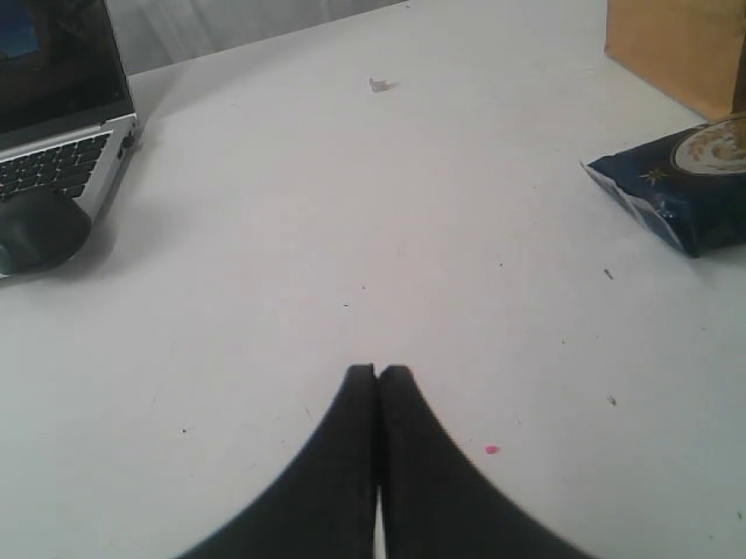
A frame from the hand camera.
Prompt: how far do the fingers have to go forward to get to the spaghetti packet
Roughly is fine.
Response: 19 cm

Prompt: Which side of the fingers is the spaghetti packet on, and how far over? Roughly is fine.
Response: 16 cm right

